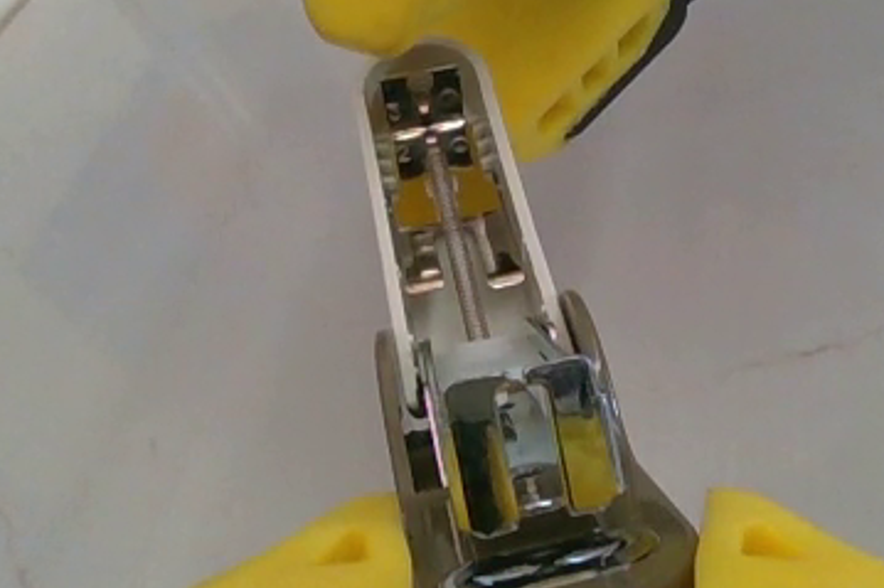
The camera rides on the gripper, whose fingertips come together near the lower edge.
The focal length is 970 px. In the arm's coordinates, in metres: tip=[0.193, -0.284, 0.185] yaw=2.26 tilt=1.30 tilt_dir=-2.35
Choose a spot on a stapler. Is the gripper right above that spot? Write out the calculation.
Stapler: at (523, 436)
Spot straight below the gripper: (559, 560)
Error right in the image ≈ 0.002 m
Error up in the image ≈ 0.007 m
Image right, in the arm's axes = (cos(yaw), sin(yaw)) = (cos(2.26), sin(2.26)) = (-0.636, 0.772)
Image up, in the arm's axes = (-sin(yaw), cos(yaw)) = (-0.772, -0.636)
Move = error right * image right + error up * image up = 0.002 * (-0.636, 0.772) + 0.007 * (-0.772, -0.636) = (-0.007, -0.003) m
New position = tip + move = (0.193, -0.284) + (-0.007, -0.003) = (0.186, -0.287) m
Length of the move = sqrt((-0.007)^2 + (-0.003)^2) = 0.008 m
Lined up (within 0.02 m)? 0.008 < 0.02, so yes
